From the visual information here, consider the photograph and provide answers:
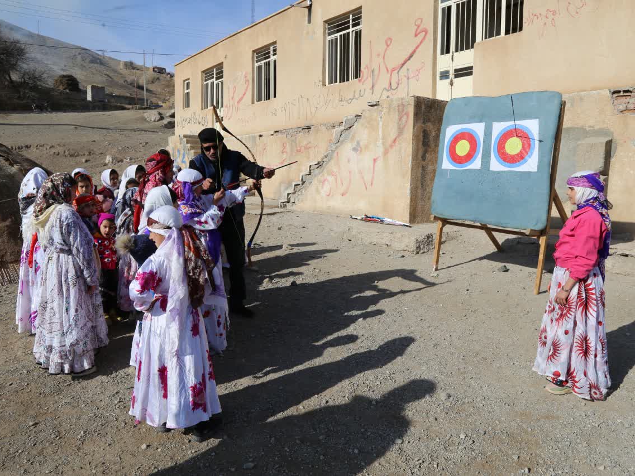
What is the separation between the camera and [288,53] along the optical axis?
510 inches

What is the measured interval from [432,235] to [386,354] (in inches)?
126

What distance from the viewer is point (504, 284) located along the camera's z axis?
520cm

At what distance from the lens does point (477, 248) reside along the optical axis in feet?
21.7

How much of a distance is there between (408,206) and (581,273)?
442cm

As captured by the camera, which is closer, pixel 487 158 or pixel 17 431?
pixel 17 431

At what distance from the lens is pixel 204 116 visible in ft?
58.2

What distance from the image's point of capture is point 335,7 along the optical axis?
37.1 ft

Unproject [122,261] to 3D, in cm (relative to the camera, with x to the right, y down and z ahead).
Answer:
(-190, 23, 449)

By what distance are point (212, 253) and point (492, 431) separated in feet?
8.30

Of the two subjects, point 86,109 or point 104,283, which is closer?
point 104,283

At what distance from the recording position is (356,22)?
11155 mm

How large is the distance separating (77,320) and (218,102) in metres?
14.8

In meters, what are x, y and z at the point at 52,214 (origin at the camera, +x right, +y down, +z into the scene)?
(-1.97, -0.18, 3.43)

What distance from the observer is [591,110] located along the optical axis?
637 cm

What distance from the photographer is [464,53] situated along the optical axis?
28.7 ft

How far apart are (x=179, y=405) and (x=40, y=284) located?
1.85 meters

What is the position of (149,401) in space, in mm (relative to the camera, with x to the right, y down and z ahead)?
(-951, 926, 2612)

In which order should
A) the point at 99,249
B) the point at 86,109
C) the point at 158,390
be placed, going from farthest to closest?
the point at 86,109 > the point at 99,249 > the point at 158,390

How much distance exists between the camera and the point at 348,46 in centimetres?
1142

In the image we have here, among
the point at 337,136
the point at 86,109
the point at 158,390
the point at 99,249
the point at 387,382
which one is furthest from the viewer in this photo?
the point at 86,109

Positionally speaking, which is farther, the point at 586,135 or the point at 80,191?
the point at 586,135

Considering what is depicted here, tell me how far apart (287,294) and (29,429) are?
2796 millimetres
